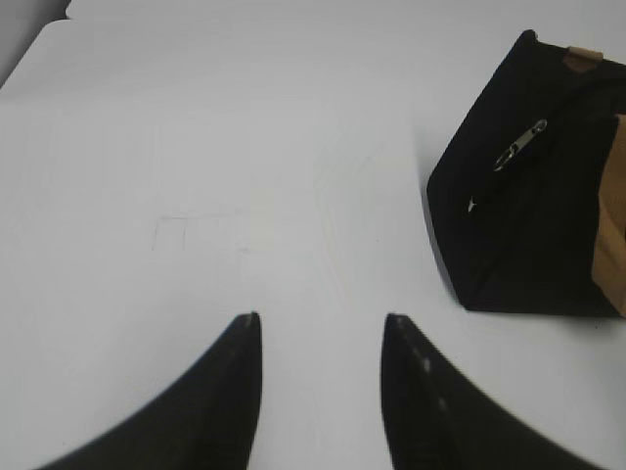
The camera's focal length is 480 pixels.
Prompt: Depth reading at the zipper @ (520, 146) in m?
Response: Approximately 0.282 metres.

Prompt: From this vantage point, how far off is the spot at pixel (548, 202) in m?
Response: Approximately 0.272 metres.

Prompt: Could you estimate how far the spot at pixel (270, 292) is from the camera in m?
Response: Approximately 0.321 metres.

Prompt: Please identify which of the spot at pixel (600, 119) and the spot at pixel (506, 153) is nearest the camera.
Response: The spot at pixel (600, 119).

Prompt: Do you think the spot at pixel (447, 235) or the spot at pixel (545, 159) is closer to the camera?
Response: The spot at pixel (545, 159).

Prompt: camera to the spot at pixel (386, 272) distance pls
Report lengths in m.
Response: Approximately 0.339 metres.

